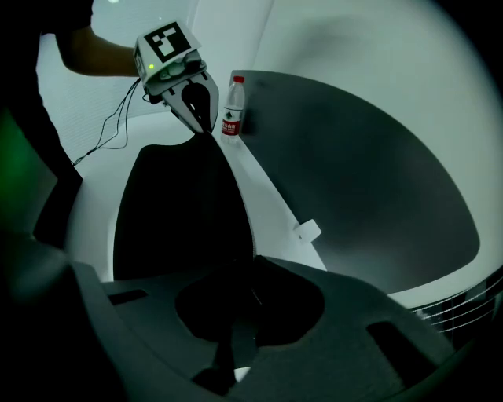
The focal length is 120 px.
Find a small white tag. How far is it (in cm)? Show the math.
Position in the image: (308, 230)
Edges: (302, 224), (314, 240)
Size in the image = sqrt((314 - 302)**2 + (240 - 224)**2) = 20 px
Physical size ~ 3.8 cm
Depth = focal length * physical size / size in the image = 120 * 3.8 / 20 = 22.8 cm
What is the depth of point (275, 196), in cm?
30.5
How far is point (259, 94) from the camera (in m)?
0.278
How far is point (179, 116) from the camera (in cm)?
15.3
